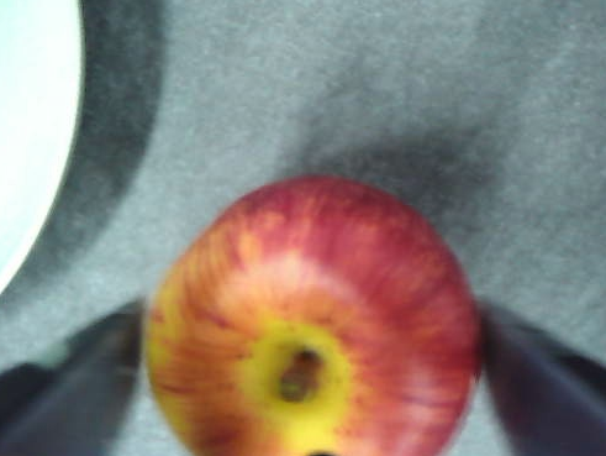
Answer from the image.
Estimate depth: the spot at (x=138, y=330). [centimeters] 12.5 cm
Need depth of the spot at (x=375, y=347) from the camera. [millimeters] 100 mm
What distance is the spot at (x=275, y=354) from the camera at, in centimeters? 10.8 cm
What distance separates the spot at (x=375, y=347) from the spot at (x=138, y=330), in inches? 2.2 in
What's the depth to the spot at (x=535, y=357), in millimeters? 105 mm
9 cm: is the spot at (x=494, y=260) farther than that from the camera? yes
